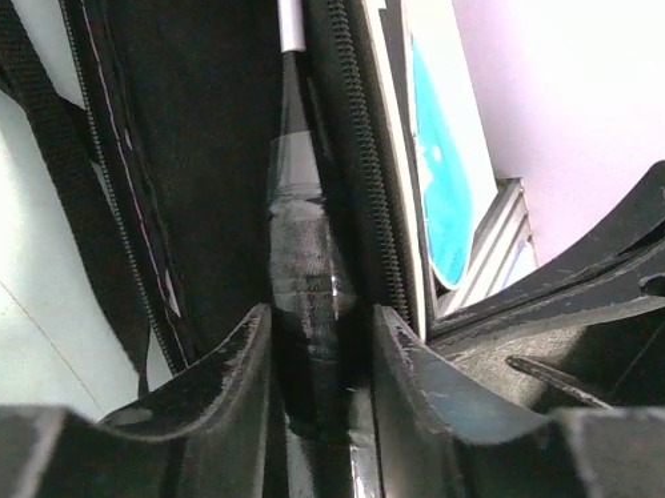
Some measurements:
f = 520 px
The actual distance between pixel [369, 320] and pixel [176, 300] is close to 85 millimeters.
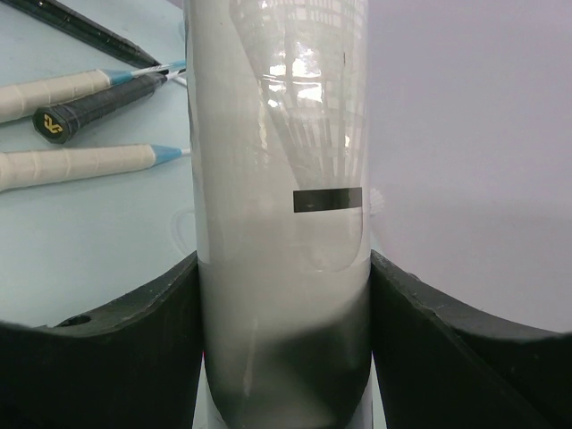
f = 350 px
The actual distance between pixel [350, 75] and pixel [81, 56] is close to 400 millimeters.
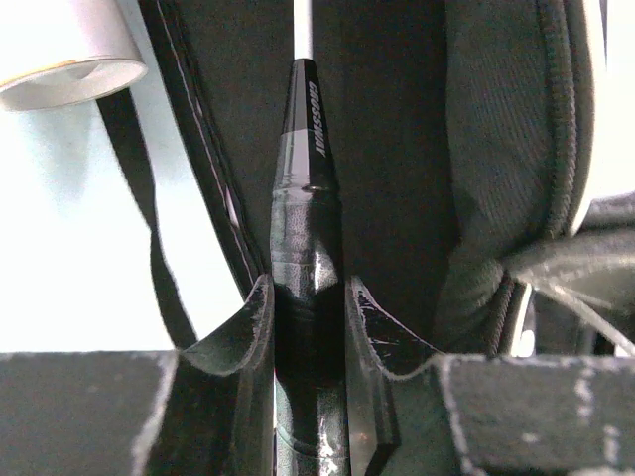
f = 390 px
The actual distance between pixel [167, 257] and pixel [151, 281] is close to 16 millimeters.
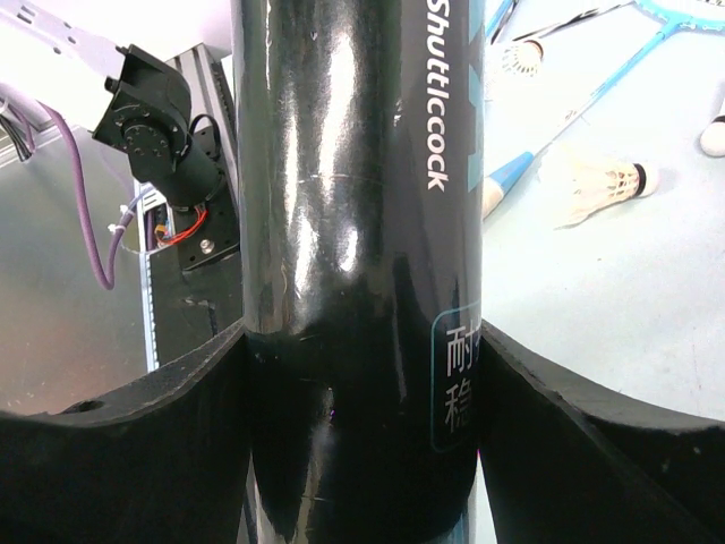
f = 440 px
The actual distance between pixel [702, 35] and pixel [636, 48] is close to 55 millimeters.
